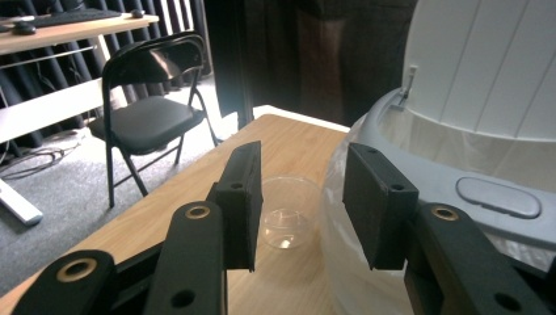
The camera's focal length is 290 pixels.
Euclidean pixel (202, 152)–the bin near (459, 171): 166.8 cm
pixel (371, 25) distance from lens: 128.2 cm
pixel (95, 59) / pixel (371, 25) distance: 164.3 cm
depth at the bin near (459, 171): 18.1 cm
pixel (154, 101) → pixel (359, 134) length: 126.1 cm
pixel (530, 72) depth value: 24.4 cm
sensor-to-pixel (425, 189) distance: 17.5 cm
